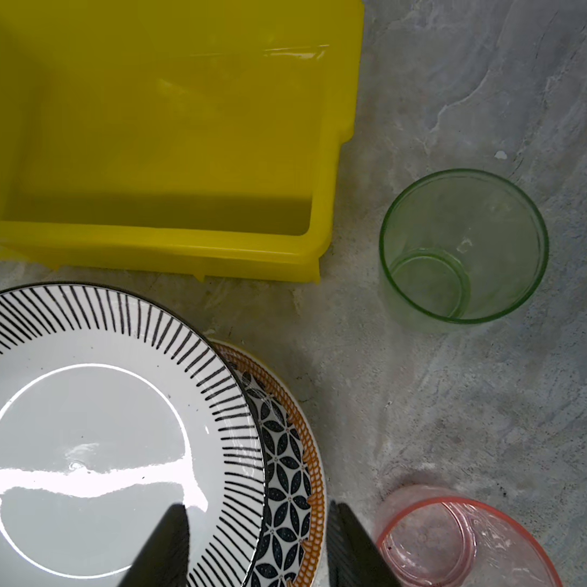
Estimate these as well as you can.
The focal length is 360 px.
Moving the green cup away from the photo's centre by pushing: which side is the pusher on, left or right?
left

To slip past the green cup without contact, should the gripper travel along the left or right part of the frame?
left

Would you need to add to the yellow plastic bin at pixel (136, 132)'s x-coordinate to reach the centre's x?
yes

